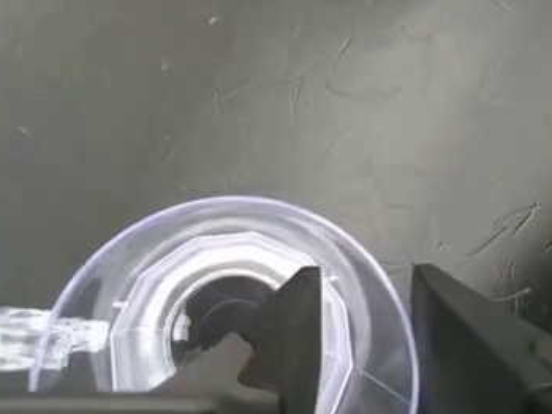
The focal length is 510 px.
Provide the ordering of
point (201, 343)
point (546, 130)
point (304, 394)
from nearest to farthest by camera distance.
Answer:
point (304, 394), point (201, 343), point (546, 130)

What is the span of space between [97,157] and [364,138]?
0.092 m

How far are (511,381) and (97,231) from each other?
0.468 feet

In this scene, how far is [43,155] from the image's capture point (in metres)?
0.173

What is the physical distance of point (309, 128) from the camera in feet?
0.591

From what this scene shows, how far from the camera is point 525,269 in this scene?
0.179m

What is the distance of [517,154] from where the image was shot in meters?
0.184

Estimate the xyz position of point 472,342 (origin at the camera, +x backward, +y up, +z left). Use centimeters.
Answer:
(-6.9, -1.9, -2.8)

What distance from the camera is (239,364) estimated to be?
6.4cm

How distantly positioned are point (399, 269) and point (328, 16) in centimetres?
9.6

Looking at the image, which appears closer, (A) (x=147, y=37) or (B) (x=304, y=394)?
(B) (x=304, y=394)

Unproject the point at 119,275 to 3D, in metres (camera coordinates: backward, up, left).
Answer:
(-0.167, -0.022, 0.050)

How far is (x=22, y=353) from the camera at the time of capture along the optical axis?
16.4 centimetres

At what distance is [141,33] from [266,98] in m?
0.049

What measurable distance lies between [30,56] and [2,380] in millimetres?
106

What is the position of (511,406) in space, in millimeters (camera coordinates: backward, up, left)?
(-59, -24, -29)

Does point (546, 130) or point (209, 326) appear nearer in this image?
point (209, 326)

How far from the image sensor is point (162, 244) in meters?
0.168

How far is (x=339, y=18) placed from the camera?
18.5 cm

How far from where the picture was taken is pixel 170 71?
0.179 m

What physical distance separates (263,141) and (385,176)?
0.148 feet

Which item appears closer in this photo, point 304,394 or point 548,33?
point 304,394

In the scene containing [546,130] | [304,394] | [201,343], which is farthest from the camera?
[546,130]
